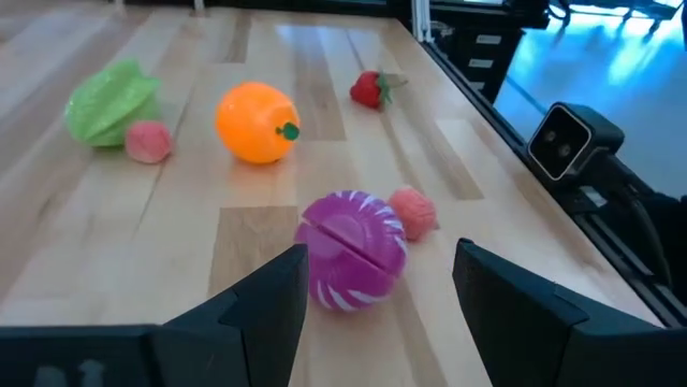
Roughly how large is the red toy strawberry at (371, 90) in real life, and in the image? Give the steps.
Actual span ≈ 3.6 cm
Edge pixels: (350, 90), (389, 90)
Span in pixels = 389 - 350 = 39 px
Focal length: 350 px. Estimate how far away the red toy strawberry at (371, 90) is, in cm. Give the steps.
Distance from the camera = focal length * actual span / span in pixels = 350 * 3.6 / 39 = 32.3 cm
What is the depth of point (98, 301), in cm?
15.9
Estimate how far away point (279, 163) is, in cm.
25.0
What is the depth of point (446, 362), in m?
0.155
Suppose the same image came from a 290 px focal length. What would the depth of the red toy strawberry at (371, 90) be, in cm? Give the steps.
Distance from the camera = focal length * actual span / span in pixels = 290 * 3.6 / 39 = 26.8 cm
